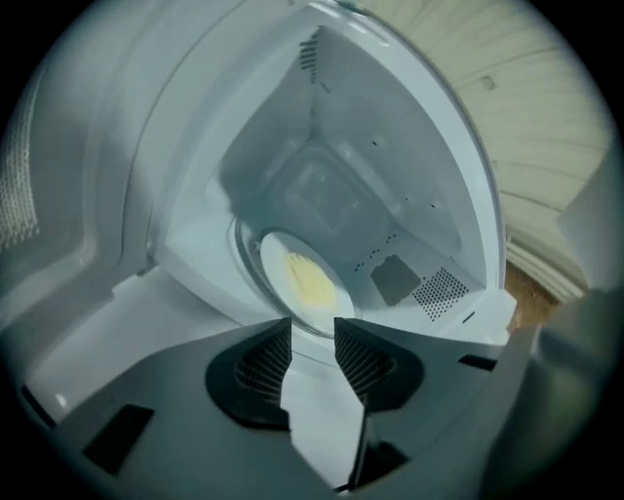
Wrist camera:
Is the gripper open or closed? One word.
Open

Is pixel (247, 305) nearer to the camera than pixel (414, 213), or the other way round?
pixel (247, 305)

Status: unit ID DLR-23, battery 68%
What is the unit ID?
The unit ID is DLR-23.

Let me know the depth of the plate at (292, 278).
157 millimeters

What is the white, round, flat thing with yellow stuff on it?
A plate

What's the distance to pixel (315, 356) from the camera position?
141 millimeters

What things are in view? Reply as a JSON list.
["microwave", "plate", "yellow food", "gripper"]

What's the depth of pixel (306, 145) in this frame?
261 millimeters

